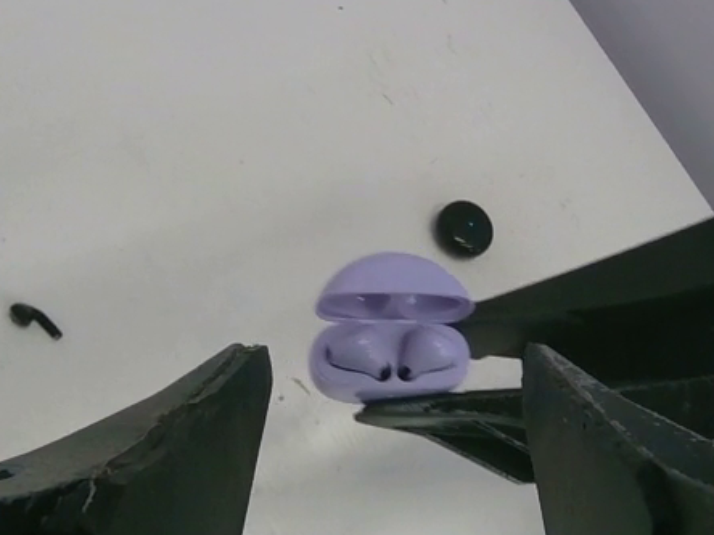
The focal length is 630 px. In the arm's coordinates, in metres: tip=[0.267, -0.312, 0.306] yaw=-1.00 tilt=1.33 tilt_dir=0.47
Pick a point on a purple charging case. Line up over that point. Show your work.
Purple charging case: at (388, 346)
Going straight down, the gripper lands at: (210, 486)
Gap right in the image: about 0.013 m
Gap up in the image: about 0.015 m
Image right, in the arm's axes = (cos(yaw), sin(yaw)) = (cos(-1.00), sin(-1.00)) = (0.540, -0.841)
Image up, in the arm's axes = (-sin(yaw), cos(yaw)) = (0.841, 0.540)
Move = gap right * image right + gap up * image up = 0.013 * (0.540, -0.841) + 0.015 * (0.841, 0.540) = (0.020, -0.003) m
Goal = tip + move = (0.267, -0.312) + (0.020, -0.003) = (0.287, -0.315) m
Length of the move = sqrt(0.020^2 + (-0.003)^2) = 0.02022 m
Lined up already (within 0.02 m)? 0.02022 >= 0.02, so no
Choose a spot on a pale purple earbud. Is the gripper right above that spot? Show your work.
Pale purple earbud: at (428, 351)
Going straight down, the gripper lands at: (210, 486)
Gap right in the image: about 0.025 m
Gap up in the image: about 0.015 m
Image right, in the arm's axes = (cos(yaw), sin(yaw)) = (cos(-1.00), sin(-1.00)) = (0.540, -0.841)
Image up, in the arm's axes = (-sin(yaw), cos(yaw)) = (0.841, 0.540)
Move = gap right * image right + gap up * image up = 0.025 * (0.540, -0.841) + 0.015 * (0.841, 0.540) = (0.026, -0.013) m
Goal = tip + move = (0.267, -0.312) + (0.026, -0.013) = (0.293, -0.325) m
Length of the move = sqrt(0.026^2 + (-0.013)^2) = 0.029 m
Lined up (within 0.02 m)? 0.029 >= 0.02, so no
